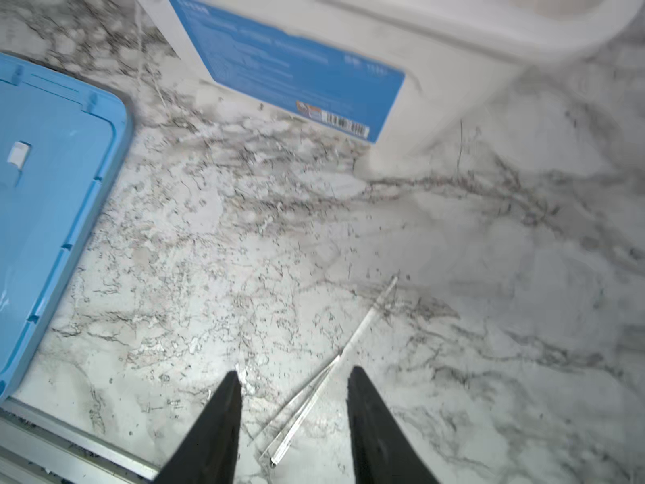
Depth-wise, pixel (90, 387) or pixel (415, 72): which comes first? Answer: pixel (415, 72)
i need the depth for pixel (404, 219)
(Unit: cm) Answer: 28.2 cm
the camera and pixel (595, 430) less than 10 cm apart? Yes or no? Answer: no
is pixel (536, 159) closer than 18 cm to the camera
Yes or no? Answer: no
